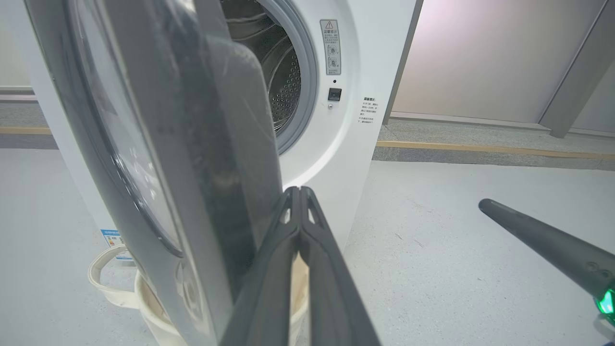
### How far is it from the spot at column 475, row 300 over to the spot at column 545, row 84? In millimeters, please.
~1579 mm

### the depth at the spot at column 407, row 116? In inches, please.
Around 58 in.

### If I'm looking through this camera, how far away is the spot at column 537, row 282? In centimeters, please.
The camera is 70 cm from the spot at column 537, row 282.

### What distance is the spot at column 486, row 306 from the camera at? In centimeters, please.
The depth is 63 cm.

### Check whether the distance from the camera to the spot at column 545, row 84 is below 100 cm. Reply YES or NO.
NO

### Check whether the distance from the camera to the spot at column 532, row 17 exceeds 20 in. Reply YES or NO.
YES

